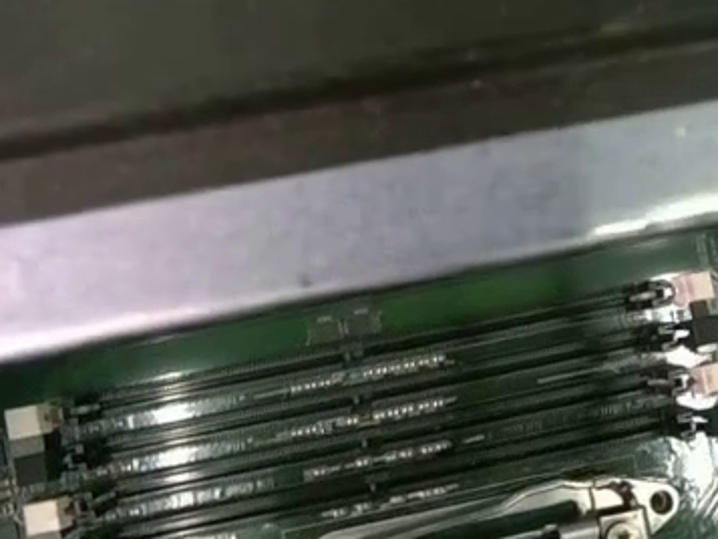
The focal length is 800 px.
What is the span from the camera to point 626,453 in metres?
0.186

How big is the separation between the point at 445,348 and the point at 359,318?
22 millimetres

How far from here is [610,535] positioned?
7.04 inches

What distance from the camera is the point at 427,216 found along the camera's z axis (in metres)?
0.042

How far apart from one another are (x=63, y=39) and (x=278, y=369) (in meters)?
0.151

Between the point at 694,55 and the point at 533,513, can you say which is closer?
the point at 694,55

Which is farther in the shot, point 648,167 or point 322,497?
point 322,497

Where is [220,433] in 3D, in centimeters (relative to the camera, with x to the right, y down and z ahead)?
(-3.2, 3.8, 18.7)

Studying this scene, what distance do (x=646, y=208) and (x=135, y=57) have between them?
0.028 meters

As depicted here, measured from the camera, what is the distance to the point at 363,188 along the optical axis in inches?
1.66

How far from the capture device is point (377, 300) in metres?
0.189

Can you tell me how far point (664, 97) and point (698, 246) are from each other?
0.163 meters

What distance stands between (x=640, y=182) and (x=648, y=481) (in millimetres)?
162

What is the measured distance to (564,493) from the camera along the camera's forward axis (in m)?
0.183

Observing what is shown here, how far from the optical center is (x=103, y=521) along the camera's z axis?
18.1cm

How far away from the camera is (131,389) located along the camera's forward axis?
18.8cm

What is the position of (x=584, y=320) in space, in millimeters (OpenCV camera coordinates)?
(54, 12, 187)

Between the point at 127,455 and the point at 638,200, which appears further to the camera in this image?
the point at 127,455

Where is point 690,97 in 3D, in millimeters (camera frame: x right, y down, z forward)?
(18, -9, 42)

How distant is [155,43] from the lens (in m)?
0.041

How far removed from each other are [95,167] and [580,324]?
16.0 cm
